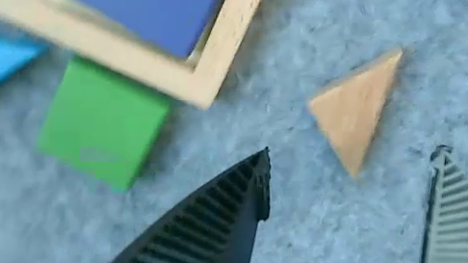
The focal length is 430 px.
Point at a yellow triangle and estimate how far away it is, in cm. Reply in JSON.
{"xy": [348, 108], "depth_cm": 14.1}
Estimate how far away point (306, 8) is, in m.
0.138
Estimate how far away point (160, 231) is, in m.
0.089
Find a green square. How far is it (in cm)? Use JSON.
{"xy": [104, 120], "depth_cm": 14.5}
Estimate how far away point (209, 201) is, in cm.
10.0
